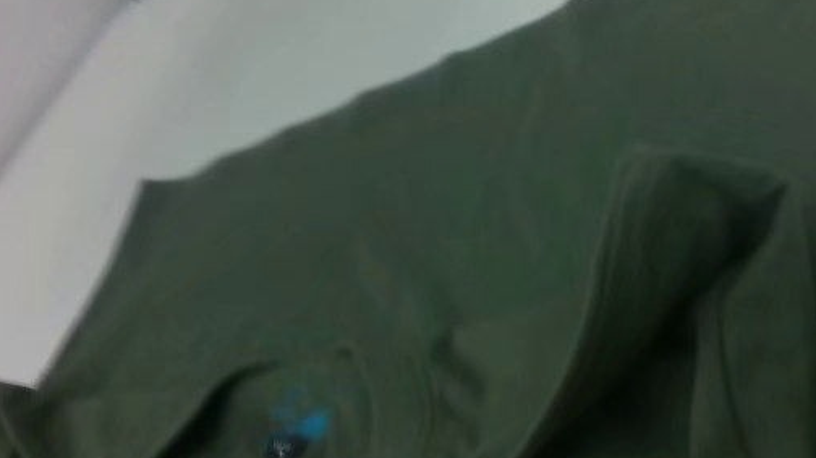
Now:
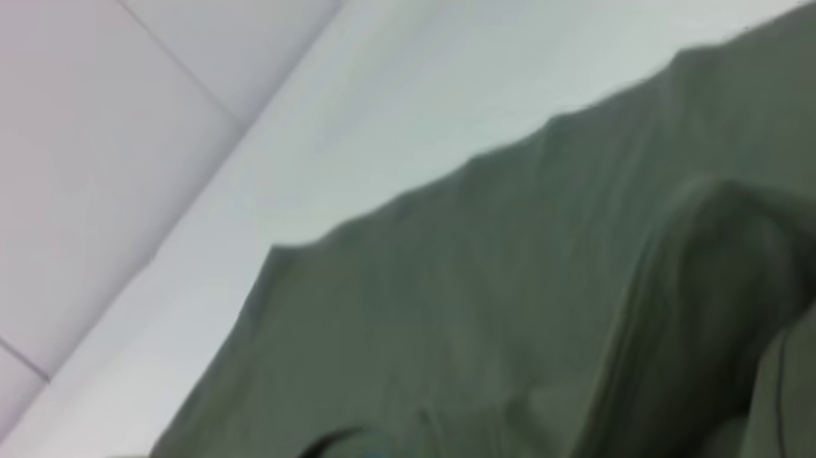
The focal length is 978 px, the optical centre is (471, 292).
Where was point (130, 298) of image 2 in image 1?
out of view
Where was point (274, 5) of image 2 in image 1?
out of view
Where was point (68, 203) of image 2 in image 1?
out of view
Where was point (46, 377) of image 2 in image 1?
out of view
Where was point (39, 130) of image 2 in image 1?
out of view
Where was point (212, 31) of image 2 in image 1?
out of view
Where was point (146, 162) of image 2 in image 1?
out of view
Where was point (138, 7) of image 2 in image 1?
out of view
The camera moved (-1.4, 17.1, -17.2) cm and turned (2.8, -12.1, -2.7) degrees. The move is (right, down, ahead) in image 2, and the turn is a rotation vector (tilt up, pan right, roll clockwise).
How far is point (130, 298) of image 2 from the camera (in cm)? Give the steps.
Match in image 1: out of view, so can't triangulate
Depth by eye ≈ 100.5 cm
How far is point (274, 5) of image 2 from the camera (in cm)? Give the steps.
Match in image 1: out of view, so can't triangulate
Depth by eye ≈ 124.1 cm
